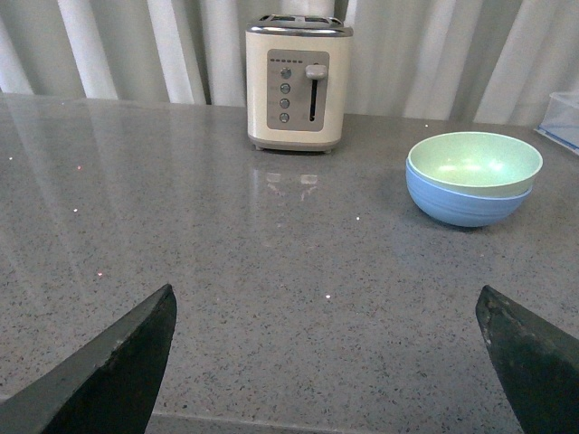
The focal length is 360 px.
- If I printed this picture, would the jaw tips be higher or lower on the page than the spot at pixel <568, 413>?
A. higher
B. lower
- A
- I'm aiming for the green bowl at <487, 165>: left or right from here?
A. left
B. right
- B
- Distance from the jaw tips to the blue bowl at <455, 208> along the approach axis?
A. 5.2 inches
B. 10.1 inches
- B
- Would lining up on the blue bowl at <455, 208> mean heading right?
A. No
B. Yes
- B
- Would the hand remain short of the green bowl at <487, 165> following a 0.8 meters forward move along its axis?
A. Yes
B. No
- B
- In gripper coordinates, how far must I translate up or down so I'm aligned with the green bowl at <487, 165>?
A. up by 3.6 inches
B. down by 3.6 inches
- B
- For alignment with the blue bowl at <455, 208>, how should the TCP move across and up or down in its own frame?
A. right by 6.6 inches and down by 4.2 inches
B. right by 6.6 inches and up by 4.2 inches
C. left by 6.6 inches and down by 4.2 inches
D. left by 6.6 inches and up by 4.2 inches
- A
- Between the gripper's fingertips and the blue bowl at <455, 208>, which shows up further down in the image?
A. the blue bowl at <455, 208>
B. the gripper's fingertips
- B
